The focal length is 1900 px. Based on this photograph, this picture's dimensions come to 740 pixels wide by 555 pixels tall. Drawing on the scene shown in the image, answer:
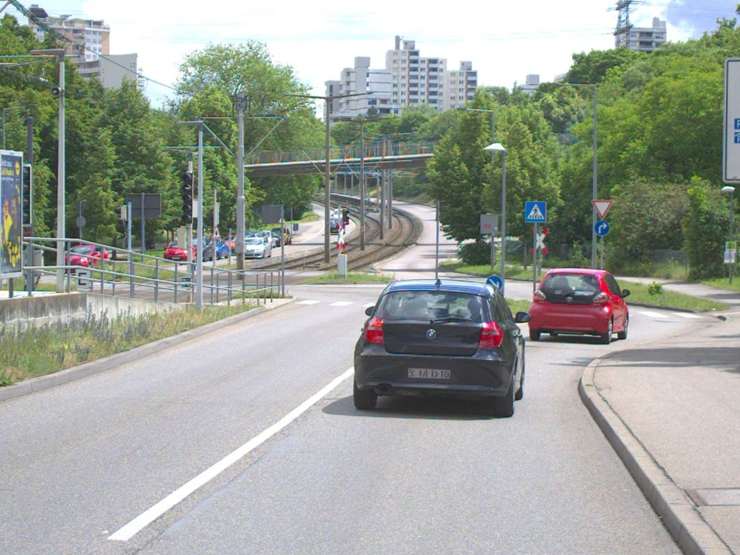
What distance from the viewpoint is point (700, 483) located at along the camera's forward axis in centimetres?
1345

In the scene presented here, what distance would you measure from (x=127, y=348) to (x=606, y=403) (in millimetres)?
8642

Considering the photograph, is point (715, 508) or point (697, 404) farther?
point (697, 404)

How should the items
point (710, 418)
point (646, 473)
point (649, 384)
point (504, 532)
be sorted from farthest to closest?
1. point (649, 384)
2. point (710, 418)
3. point (646, 473)
4. point (504, 532)

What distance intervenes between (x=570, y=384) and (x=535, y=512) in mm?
13221

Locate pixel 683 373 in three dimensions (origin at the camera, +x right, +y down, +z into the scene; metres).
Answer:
(4.28, 1.30, 26.21)

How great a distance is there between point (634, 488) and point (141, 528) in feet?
14.2

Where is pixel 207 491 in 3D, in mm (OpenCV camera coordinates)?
(-1107, 1451, 12921)

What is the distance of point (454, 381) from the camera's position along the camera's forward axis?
1922cm

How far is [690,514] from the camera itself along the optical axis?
11.8 metres

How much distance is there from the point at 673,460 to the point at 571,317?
2199 cm

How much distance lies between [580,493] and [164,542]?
3.90 meters

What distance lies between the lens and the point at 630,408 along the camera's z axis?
20241 millimetres

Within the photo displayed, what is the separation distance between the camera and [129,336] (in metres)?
27.7

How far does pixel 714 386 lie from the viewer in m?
23.7

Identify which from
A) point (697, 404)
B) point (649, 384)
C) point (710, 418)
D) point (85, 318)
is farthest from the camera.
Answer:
point (85, 318)

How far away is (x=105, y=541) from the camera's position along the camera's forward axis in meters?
10.5

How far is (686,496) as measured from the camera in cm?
1276

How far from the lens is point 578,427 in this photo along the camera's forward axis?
19159mm

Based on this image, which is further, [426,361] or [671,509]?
[426,361]

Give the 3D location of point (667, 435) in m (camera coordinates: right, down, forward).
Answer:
(2.65, 1.40, 17.08)

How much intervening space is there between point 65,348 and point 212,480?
14337mm

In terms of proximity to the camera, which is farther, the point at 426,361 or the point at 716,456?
the point at 426,361
